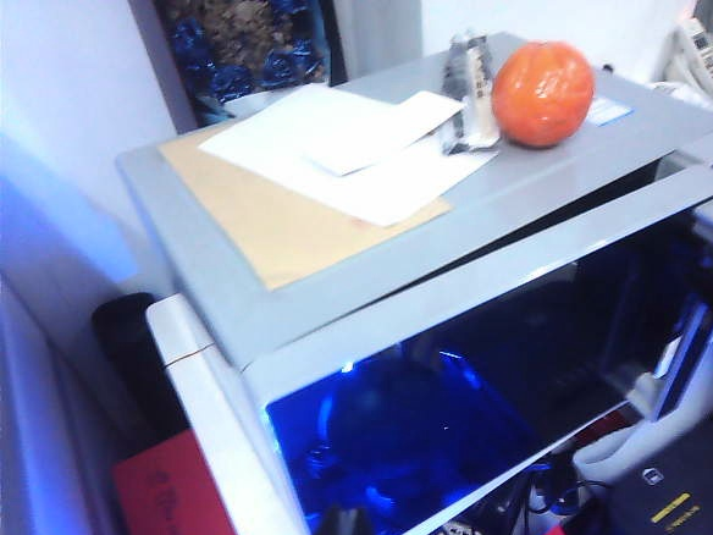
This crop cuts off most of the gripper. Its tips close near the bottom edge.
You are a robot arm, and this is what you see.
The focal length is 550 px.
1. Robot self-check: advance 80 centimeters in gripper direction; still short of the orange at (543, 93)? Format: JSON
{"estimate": false}
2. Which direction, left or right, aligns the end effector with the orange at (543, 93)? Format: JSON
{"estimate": "right"}
